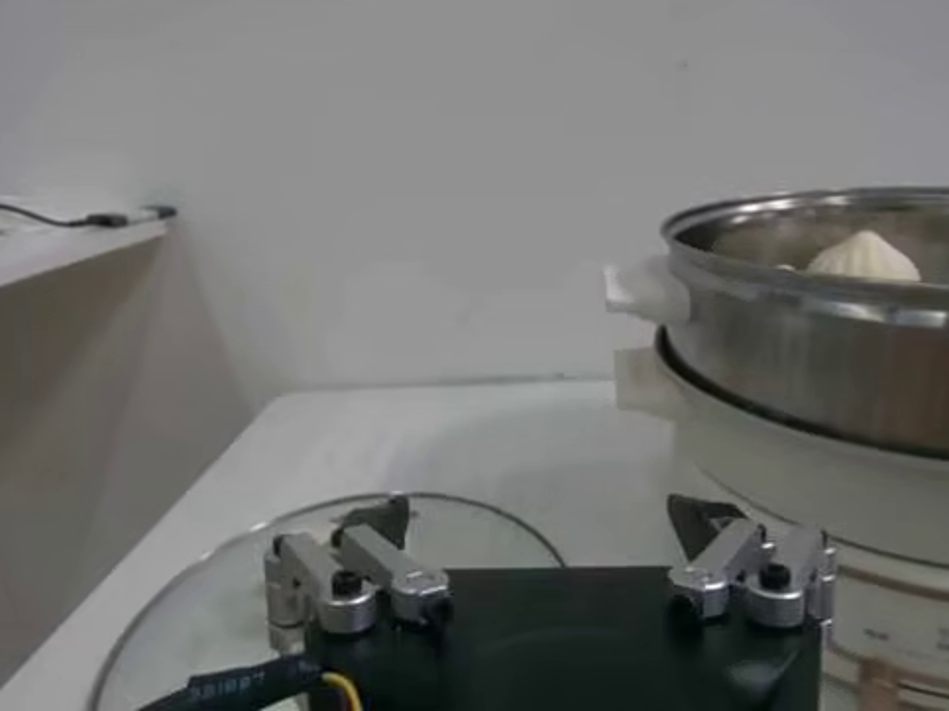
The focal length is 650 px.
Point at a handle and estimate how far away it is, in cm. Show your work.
Location: (647, 295)
Endpoints: (606, 289), (686, 289)
Apparent span = 686 − 606 = 80 px
Actual span ≈ 4.6 cm
Depth = focal length × actual span ÷ apparent span = 650 × 4.6 ÷ 80 = 37.4 cm
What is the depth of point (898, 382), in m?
0.262
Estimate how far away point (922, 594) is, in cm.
29.0
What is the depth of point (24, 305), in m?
0.760
